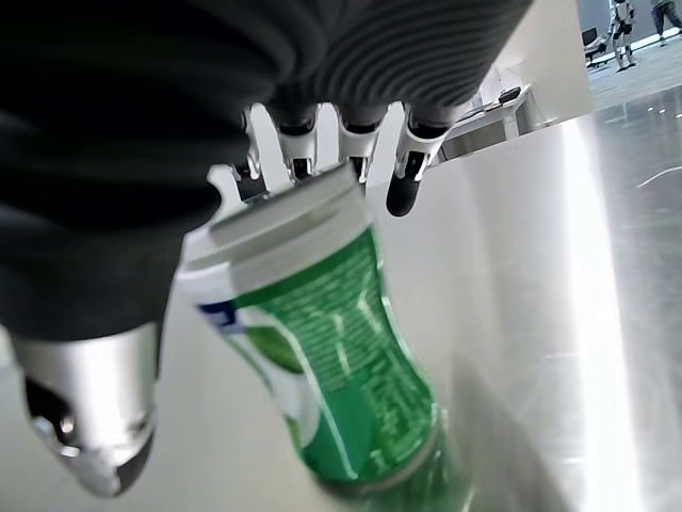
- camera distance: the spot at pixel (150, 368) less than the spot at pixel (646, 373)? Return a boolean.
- True
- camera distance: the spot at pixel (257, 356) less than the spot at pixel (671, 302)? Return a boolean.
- True
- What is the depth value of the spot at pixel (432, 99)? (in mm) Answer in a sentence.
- Measured from the camera, the spot at pixel (432, 99) is 82 mm away.
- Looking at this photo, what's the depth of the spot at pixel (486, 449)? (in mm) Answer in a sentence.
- The spot at pixel (486, 449) has a depth from the camera of 98 mm.
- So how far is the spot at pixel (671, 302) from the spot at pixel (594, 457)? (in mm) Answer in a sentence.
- Taking depth into account, the spot at pixel (671, 302) and the spot at pixel (594, 457) are 69 mm apart.
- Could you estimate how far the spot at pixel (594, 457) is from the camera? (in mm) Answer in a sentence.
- From the lens, the spot at pixel (594, 457) is about 84 mm away.
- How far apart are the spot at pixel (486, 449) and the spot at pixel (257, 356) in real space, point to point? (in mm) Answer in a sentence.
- The spot at pixel (486, 449) and the spot at pixel (257, 356) are 72 mm apart.
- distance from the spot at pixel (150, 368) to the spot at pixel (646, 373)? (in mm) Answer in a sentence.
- Between the spot at pixel (150, 368) and the spot at pixel (646, 373), the distance is 131 mm.
